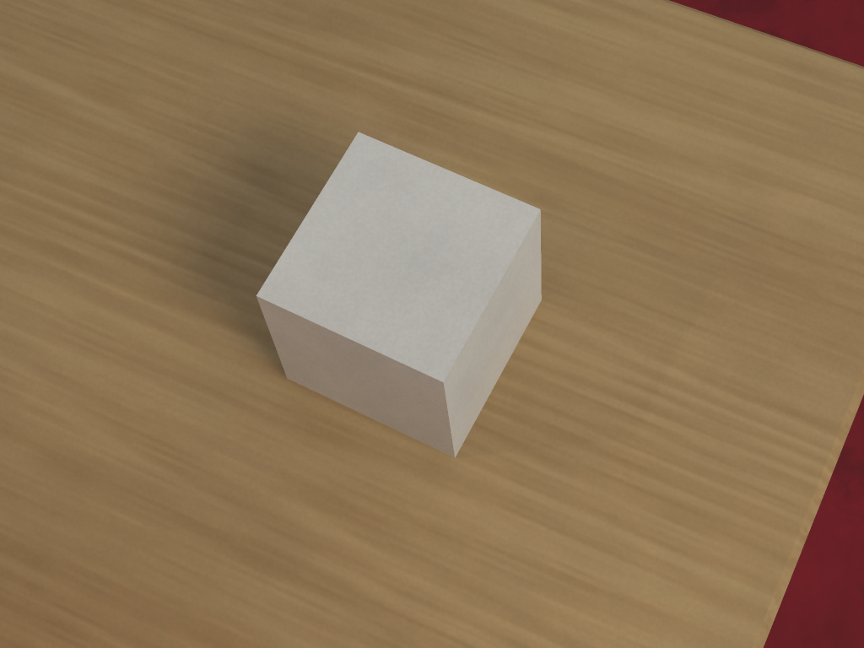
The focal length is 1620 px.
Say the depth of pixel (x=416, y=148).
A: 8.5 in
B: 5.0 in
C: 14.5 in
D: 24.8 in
C: 14.5 in
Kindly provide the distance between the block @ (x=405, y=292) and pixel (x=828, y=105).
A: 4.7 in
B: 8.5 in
A: 4.7 in
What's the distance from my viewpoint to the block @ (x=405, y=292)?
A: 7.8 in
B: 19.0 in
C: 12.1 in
C: 12.1 in
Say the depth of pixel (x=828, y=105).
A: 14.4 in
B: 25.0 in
A: 14.4 in
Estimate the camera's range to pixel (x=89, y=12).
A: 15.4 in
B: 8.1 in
A: 15.4 in
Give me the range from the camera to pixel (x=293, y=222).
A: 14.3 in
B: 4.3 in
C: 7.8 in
A: 14.3 in
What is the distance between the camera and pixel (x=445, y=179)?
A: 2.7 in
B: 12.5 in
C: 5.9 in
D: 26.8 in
B: 12.5 in
